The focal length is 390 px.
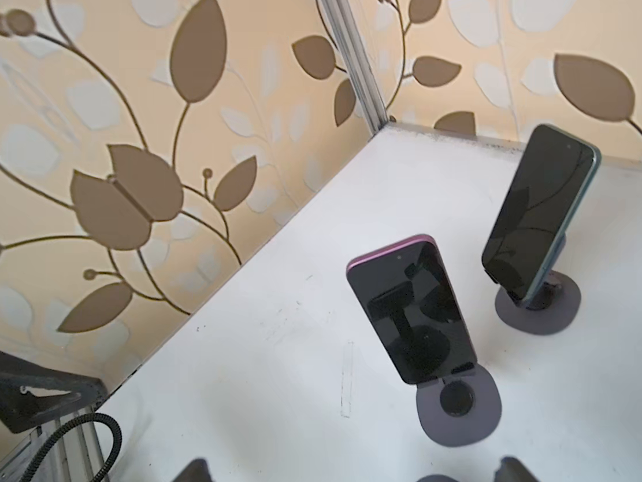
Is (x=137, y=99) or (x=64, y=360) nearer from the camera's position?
(x=137, y=99)

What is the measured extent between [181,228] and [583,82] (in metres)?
0.642

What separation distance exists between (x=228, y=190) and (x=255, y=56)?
0.218m

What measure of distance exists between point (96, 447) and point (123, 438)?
0.046 metres

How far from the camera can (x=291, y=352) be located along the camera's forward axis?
52.5 cm

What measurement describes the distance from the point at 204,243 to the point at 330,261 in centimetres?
25.9

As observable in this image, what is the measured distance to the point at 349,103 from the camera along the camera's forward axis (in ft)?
2.708

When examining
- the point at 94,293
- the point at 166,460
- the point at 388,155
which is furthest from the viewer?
the point at 388,155

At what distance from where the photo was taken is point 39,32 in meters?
0.526

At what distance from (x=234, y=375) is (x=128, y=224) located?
290mm

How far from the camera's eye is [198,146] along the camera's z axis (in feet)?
2.215

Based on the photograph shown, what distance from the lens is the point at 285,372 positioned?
0.505 m

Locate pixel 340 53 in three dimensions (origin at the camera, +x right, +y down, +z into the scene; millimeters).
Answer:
(42, -344, 778)

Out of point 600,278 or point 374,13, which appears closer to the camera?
point 600,278

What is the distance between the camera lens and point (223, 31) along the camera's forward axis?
64.6 cm

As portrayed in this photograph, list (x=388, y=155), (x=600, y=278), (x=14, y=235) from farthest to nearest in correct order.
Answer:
1. (x=388, y=155)
2. (x=14, y=235)
3. (x=600, y=278)

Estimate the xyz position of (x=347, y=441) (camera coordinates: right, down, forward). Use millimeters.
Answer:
(30, 201, 408)

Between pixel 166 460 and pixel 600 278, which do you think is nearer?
pixel 600 278

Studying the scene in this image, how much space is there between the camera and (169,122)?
0.639m

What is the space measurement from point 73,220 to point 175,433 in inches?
12.77

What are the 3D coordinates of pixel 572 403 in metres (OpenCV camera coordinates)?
(0.231, 0.139, 0.331)

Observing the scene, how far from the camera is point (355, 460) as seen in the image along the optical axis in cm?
39.1

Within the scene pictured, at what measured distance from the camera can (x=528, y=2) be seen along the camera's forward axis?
0.474 metres
